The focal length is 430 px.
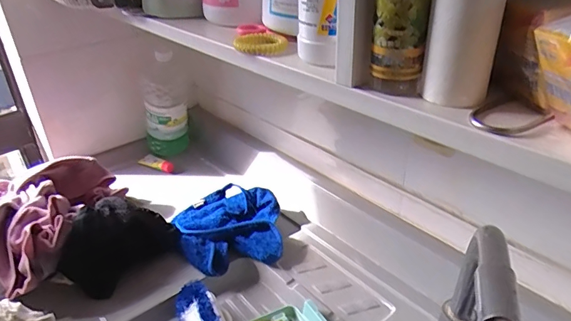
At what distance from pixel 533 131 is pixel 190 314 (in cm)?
47.6

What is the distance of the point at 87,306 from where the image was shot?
2.152 feet

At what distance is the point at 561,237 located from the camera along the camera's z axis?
516 mm

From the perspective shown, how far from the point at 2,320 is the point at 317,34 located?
526 millimetres

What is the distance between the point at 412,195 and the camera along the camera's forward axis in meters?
0.69

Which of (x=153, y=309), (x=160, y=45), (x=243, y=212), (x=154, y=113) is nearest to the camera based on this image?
(x=153, y=309)

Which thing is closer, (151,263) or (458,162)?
(458,162)

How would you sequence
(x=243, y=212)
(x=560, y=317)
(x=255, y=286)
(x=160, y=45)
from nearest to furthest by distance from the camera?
(x=560, y=317)
(x=255, y=286)
(x=243, y=212)
(x=160, y=45)

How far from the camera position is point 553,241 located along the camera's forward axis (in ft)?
1.72

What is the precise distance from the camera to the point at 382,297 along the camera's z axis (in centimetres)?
64.9

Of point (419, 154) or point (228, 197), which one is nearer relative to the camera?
point (419, 154)

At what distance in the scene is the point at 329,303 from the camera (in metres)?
0.65

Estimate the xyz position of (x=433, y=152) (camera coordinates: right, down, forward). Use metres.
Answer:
(0.213, -0.012, 0.625)

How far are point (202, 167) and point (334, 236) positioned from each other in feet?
1.25

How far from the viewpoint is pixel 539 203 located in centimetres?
52.0

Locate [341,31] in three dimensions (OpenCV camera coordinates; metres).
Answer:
(0.044, -0.102, 0.344)

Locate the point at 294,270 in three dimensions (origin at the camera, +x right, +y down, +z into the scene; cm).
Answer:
(1.5, 17.8, 70.4)

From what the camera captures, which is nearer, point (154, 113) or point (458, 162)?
point (458, 162)

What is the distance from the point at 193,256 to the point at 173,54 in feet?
1.47

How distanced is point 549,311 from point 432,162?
24.2cm

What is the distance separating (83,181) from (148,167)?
0.744 feet

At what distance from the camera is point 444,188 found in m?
0.64

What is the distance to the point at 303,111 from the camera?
1.29 metres
